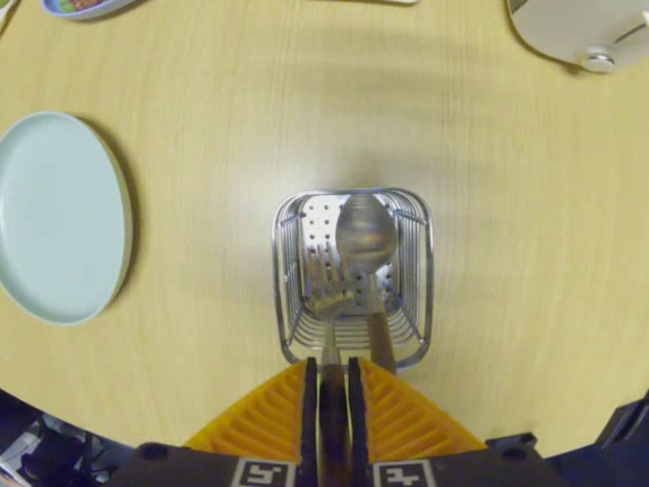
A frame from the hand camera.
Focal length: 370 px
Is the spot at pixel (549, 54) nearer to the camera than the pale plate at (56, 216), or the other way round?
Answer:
the spot at pixel (549, 54)
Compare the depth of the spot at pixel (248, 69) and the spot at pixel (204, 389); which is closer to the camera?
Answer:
the spot at pixel (248, 69)
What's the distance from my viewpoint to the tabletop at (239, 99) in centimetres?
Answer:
~26.1 centimetres
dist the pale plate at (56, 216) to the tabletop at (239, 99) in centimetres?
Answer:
~21.5 centimetres
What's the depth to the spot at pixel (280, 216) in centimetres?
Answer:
~26.9 centimetres
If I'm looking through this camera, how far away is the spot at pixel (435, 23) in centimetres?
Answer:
~24.4 centimetres
